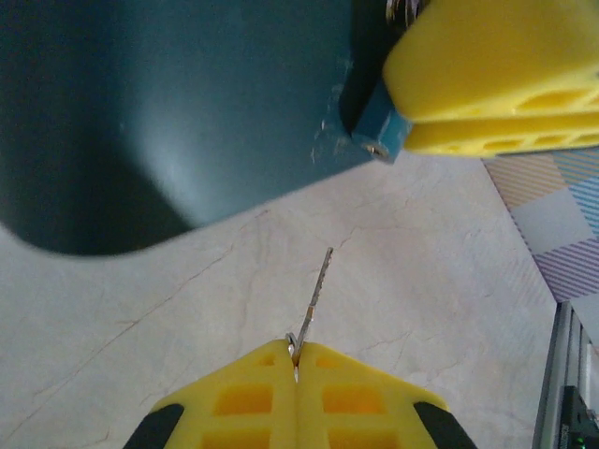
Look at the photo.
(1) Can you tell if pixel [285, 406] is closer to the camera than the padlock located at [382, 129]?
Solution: yes
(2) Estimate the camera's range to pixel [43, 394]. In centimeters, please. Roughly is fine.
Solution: about 12 centimeters
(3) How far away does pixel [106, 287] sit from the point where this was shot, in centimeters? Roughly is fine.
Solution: about 14 centimeters
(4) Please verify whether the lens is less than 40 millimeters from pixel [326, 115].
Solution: no
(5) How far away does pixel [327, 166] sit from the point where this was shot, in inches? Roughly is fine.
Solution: about 4 inches
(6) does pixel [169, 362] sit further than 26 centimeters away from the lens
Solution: no
